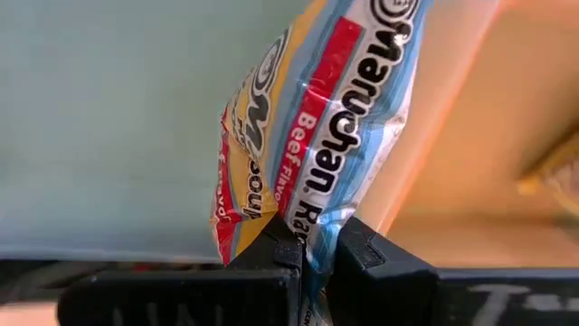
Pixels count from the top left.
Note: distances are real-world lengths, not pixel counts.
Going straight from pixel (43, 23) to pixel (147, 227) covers 5.8 inches.
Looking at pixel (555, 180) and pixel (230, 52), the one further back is pixel (555, 180).
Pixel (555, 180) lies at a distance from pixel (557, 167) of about 0.5 inches.
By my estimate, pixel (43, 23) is 6.2 inches from the camera.
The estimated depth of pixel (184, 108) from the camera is 7.5 inches.
